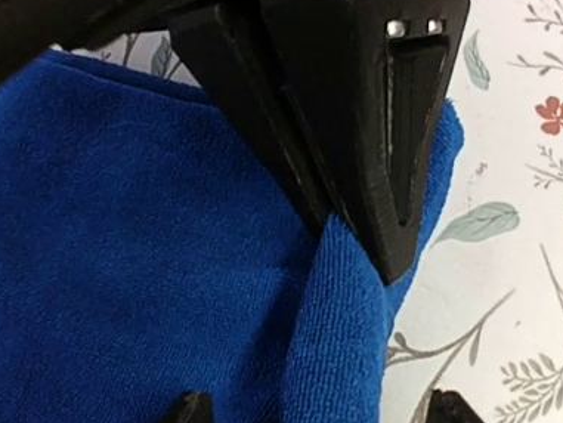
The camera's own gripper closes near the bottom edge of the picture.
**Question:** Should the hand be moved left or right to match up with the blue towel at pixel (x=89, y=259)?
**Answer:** Left.

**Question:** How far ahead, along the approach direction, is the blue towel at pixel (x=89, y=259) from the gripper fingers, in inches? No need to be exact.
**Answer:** 2 in.

